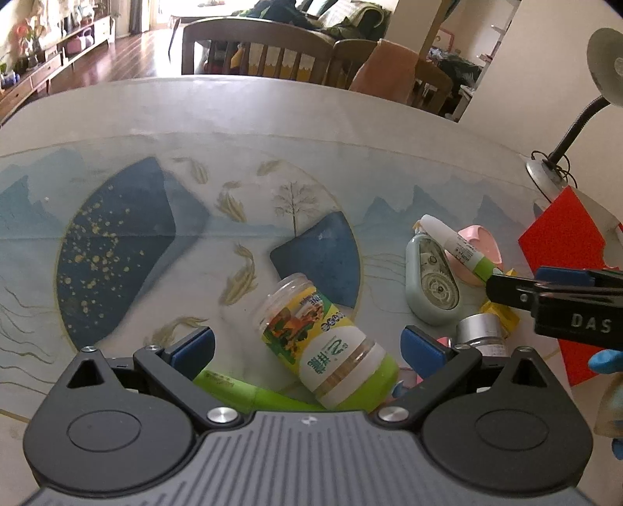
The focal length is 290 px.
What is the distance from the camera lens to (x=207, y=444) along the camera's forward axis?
0.048 meters

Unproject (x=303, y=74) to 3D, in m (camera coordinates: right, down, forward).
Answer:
(-0.011, -0.528, 0.692)

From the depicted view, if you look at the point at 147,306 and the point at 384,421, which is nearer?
the point at 384,421

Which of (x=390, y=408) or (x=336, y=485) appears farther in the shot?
(x=390, y=408)

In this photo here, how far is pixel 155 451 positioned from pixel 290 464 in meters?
0.027

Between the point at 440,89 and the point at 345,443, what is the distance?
1028 mm

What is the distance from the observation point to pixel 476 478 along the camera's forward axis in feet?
0.112

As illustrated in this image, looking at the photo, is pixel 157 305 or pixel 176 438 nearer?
pixel 176 438

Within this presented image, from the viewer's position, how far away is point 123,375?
76mm

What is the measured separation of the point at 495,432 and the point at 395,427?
0.024m

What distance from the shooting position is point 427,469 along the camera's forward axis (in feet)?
0.131

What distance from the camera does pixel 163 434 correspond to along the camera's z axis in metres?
0.047

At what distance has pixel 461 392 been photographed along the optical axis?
7.2 centimetres

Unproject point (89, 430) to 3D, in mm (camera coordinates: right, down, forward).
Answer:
(-49, 38, 42)

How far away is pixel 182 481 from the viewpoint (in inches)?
1.46

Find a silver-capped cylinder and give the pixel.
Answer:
[480, 332]

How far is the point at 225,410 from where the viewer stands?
0.062 meters

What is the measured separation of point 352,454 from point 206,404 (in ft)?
0.124

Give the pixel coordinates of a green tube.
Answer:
(249,391)

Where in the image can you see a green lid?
[371,390]
